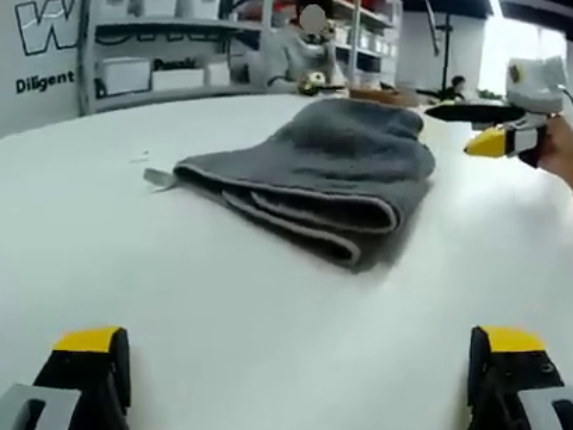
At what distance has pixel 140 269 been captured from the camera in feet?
0.555

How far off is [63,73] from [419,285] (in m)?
2.661

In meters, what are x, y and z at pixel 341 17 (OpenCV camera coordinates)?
(0.773, -2.847, 3.558)

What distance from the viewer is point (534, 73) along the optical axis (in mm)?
222

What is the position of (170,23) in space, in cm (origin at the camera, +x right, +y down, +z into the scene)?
(-82.5, -131.7, 163.5)

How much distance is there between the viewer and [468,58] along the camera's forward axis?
173.50 inches

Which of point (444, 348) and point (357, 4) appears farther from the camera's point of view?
point (357, 4)

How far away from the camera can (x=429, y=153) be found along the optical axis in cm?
31.1

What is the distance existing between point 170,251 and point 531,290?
0.262 meters

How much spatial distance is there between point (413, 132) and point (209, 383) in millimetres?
324

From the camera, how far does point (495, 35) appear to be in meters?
3.824

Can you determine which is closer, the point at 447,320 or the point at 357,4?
the point at 447,320

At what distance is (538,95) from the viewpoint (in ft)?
0.735

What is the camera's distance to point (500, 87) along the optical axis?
4.139 meters

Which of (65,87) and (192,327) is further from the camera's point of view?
(65,87)

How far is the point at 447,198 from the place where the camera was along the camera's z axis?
11.90 inches

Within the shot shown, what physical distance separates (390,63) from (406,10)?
180.9 cm

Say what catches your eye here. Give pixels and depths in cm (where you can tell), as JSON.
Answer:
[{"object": "grey towel", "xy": [313, 177]}, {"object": "round white table", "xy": [264, 370], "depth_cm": 11.7}]
